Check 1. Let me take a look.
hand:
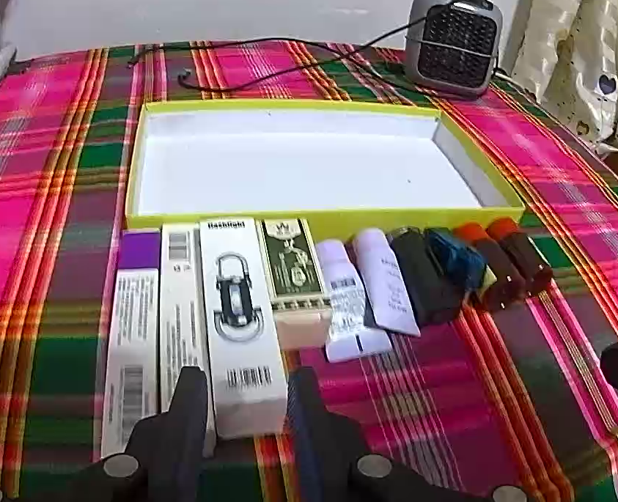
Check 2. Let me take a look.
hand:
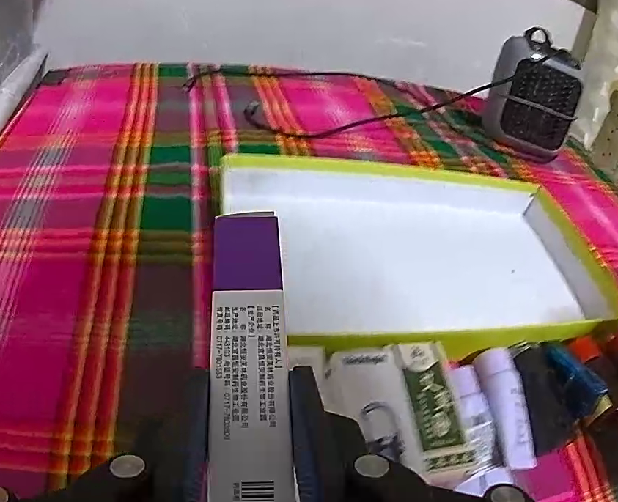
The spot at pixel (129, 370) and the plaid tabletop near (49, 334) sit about 5.2 cm from each other.
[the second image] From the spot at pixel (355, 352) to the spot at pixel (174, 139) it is 27.2 cm.
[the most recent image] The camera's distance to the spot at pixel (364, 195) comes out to 34.5 cm.
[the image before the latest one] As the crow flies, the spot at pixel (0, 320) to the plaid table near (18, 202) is 11.5 cm.
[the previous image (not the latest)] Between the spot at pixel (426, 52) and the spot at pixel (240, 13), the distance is 38.0 cm.
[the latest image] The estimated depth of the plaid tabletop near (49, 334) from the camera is 21.1 cm.
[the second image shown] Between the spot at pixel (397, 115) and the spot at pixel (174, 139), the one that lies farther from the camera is the spot at pixel (397, 115).
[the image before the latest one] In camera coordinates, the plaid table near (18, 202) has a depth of 28.8 cm.
